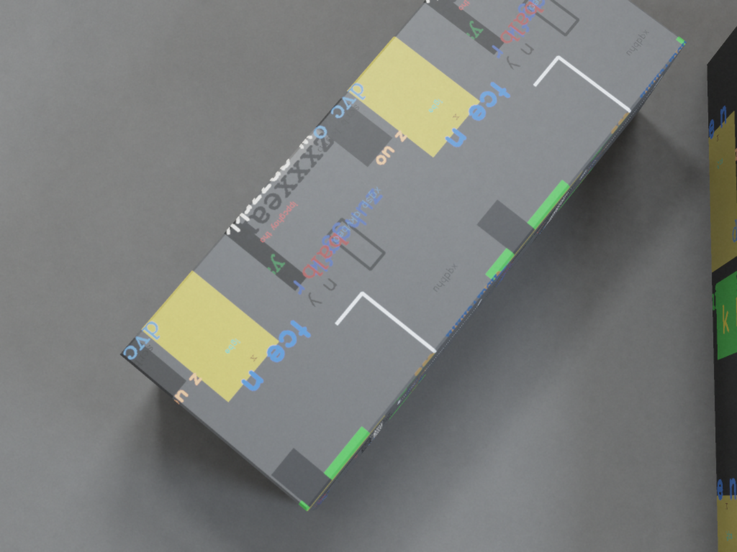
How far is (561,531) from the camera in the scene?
1.372 ft

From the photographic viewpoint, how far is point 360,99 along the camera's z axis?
37.7cm

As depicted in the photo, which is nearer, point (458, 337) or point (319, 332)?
point (319, 332)

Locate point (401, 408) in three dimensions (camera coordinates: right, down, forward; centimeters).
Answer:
(1.2, 4.8, 42.7)

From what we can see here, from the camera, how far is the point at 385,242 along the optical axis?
36.8 cm

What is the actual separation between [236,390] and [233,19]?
167 millimetres

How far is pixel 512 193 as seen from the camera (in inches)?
14.60

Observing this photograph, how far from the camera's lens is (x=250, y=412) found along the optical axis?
358 millimetres

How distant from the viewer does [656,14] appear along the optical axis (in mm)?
456

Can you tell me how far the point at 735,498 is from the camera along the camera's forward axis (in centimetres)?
39.8

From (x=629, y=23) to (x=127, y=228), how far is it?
19.5cm

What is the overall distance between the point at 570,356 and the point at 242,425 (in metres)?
0.135

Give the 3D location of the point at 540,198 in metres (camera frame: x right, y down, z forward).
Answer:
(0.055, -0.025, 0.371)

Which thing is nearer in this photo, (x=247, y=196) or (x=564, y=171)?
(x=564, y=171)

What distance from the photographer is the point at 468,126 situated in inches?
14.77

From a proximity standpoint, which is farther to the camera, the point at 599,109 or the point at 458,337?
the point at 458,337

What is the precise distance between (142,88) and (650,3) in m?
0.200
